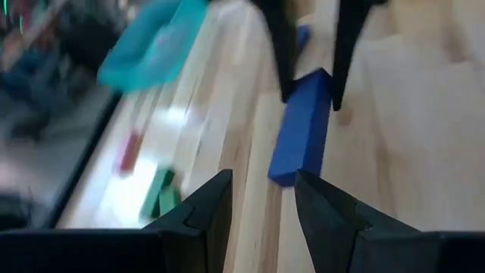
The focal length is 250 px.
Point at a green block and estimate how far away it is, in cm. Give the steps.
Position in the image: (150, 211)
Edges: (148, 217), (166, 168)
Size in pixels = sqrt((166 - 148)^2 + (217 - 168)^2) = 52 px
Real size: about 6.6 cm
Depth = focal length * real size / size in pixels = 250 * 6.6 / 52 = 31.7 cm
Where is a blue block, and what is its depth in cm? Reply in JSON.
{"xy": [301, 136], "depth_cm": 13.1}
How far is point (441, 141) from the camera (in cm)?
20.4
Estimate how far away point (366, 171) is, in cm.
22.1
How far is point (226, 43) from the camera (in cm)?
45.9
